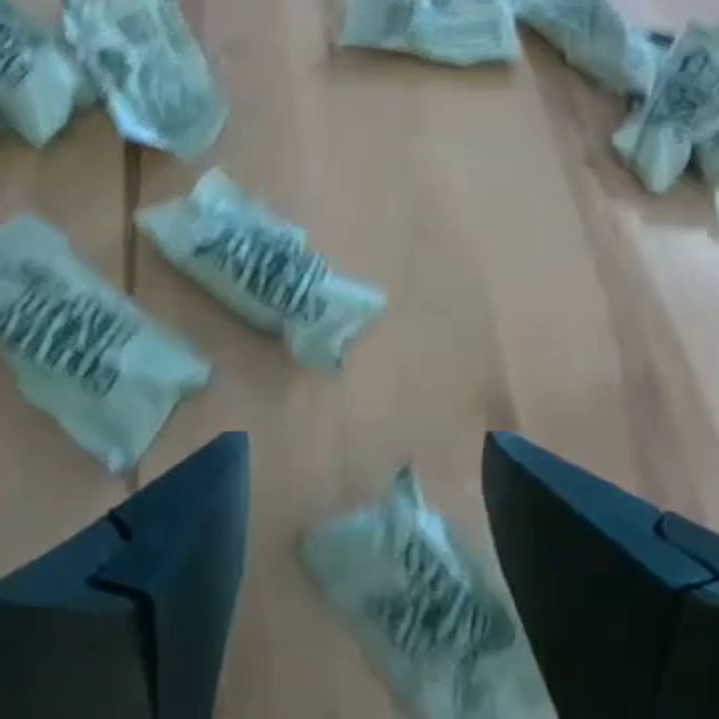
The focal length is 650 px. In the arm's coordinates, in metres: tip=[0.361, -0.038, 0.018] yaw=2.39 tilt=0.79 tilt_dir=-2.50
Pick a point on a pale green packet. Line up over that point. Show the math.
Pale green packet: at (392, 568)
Going straight down, the gripper lands at: (345, 501)
Offset right in the picture ≈ 0.008 m
Offset up in the picture ≈ -0.013 m
Picture right, in the arm's axes = (cos(yaw), sin(yaw)) = (cos(2.39), sin(2.39)) = (-0.731, 0.683)
Picture up, in the arm's axes = (-sin(yaw), cos(yaw)) = (-0.683, -0.731)
Move = offset right × picture right + offset up × picture up = 0.008 × (-0.731, 0.683) + (-0.013) × (-0.683, -0.731) = (0.003, 0.015) m
New position = tip + move = (0.361, -0.038) + (0.003, 0.015) = (0.364, -0.023) m
Length of the move = √(0.003² + 0.015²) = 0.015 m
Lined up already (within 0.02 m)? 0.015 < 0.02, so yes
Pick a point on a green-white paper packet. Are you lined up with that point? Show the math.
Green-white paper packet: at (108, 370)
Going straight down, the gripper lands at: (345, 501)
Offset right in the picture ≈ -0.049 m
Offset up in the picture ≈ 0.022 m
Picture right, in the arm's axes = (cos(yaw), sin(yaw)) = (cos(2.39), sin(2.39)) = (-0.731, 0.683)
Picture up, in the arm's axes = (-sin(yaw), cos(yaw)) = (-0.683, -0.731)
Move = offset right × picture right + offset up × picture up = -0.049 × (-0.731, 0.683) + 0.022 × (-0.683, -0.731) = (0.021, -0.050) m
New position = tip + move = (0.361, -0.038) + (0.021, -0.050) = (0.382, -0.088) m
Length of the move = √(0.021² + (-0.050)²) = 0.054 m
Lined up (within 0.02 m)? 0.054 ≥ 0.02, so no
